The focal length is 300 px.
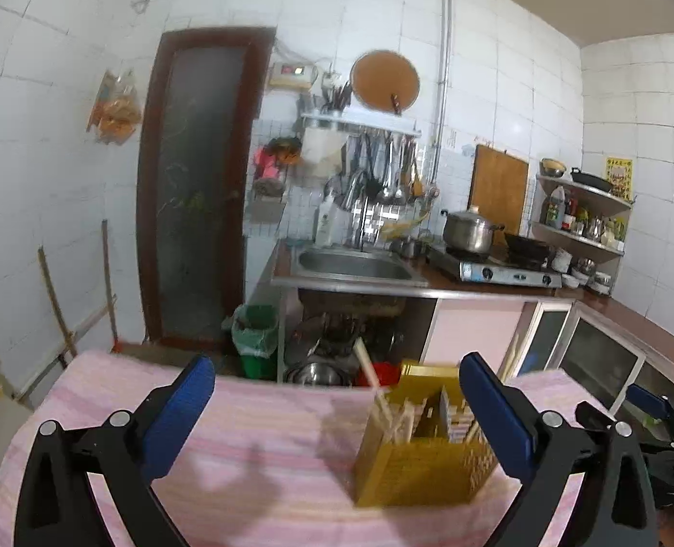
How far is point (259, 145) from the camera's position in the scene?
133.9 centimetres

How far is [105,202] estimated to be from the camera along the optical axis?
1295 millimetres

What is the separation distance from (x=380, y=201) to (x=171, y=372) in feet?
3.84

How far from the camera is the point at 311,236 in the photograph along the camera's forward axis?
59.68 inches

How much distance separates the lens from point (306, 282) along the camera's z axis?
0.98 meters

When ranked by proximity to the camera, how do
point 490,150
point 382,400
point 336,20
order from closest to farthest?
1. point 382,400
2. point 336,20
3. point 490,150

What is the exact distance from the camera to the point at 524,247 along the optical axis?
51.69 inches

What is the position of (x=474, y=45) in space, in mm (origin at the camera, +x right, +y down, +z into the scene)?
(843, -1390, 1274)

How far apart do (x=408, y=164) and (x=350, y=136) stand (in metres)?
0.32

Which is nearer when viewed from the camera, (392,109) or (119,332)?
(392,109)

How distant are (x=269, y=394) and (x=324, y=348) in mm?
1014

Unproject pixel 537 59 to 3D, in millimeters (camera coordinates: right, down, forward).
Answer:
(1418, -1509, 1322)

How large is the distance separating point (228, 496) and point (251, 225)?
1.35m

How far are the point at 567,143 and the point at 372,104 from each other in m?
1.53

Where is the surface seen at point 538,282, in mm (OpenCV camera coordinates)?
(987, 43, 1225)

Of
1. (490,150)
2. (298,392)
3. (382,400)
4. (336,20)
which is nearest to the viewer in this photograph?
(382,400)

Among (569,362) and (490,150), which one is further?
(490,150)

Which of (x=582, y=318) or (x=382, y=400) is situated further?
(x=582, y=318)

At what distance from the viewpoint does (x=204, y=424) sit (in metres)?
0.35

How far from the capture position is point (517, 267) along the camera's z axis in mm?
1245

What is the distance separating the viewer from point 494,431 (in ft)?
0.25

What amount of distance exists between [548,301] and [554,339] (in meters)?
0.30

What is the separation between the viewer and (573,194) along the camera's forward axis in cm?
145.4
